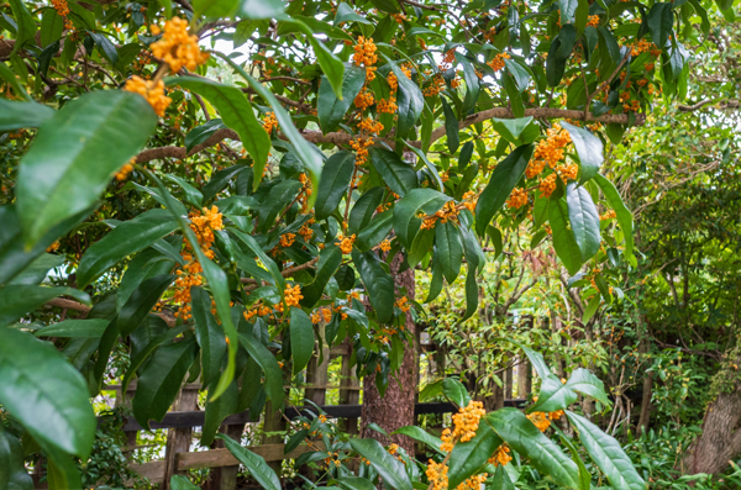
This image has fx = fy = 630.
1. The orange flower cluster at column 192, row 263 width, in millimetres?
35 mm.
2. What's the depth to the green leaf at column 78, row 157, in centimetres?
47.1 cm.
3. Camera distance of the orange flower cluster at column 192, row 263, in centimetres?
70.7 cm.
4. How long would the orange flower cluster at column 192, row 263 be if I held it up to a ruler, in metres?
0.127 m.
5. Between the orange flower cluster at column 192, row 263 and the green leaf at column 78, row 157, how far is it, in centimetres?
25.2 cm.
